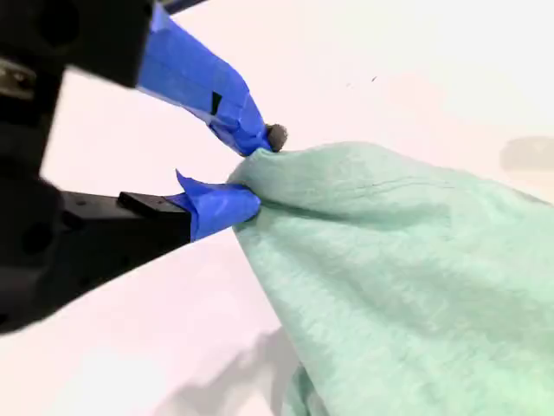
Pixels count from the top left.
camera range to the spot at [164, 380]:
21.8 cm.
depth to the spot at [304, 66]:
44.2 cm.
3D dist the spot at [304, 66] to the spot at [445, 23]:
15.9 cm.
